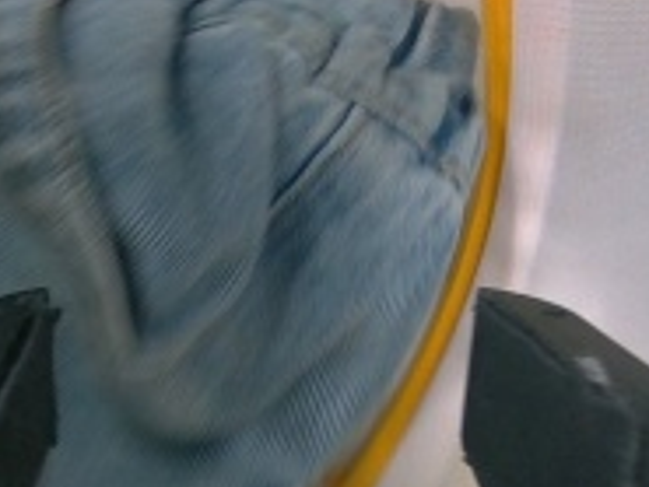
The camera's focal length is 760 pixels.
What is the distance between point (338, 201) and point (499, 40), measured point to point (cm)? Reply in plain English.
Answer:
The 3D distance between point (338, 201) and point (499, 40) comes to 9 cm.
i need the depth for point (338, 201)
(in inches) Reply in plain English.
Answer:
The camera sees point (338, 201) at a depth of 6 in.
